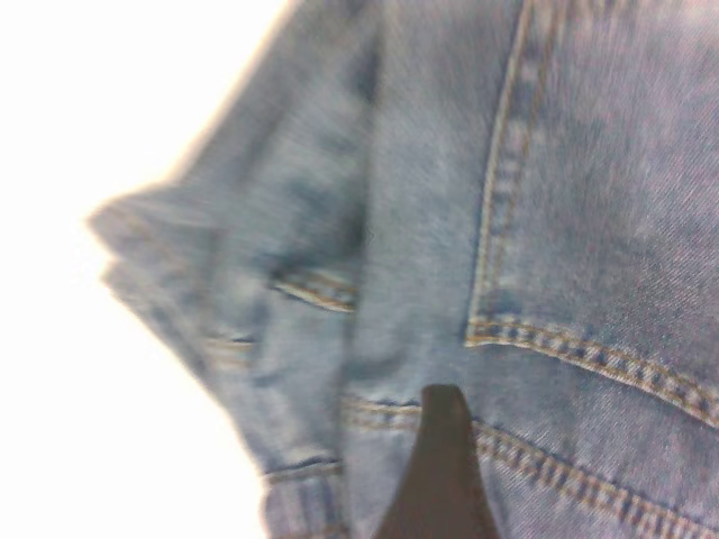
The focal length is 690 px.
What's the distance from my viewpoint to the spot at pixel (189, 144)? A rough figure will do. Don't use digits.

Nine inches

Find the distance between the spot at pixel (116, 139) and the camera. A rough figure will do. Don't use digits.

Nine inches

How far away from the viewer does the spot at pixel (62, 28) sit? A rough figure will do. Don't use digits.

Nine inches

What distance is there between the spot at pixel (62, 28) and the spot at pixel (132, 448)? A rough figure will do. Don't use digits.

Six inches

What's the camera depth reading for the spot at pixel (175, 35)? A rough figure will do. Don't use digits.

Nine inches

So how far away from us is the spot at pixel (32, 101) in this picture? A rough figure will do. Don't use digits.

Nine inches

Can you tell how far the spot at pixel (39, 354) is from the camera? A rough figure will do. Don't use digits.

Nine inches

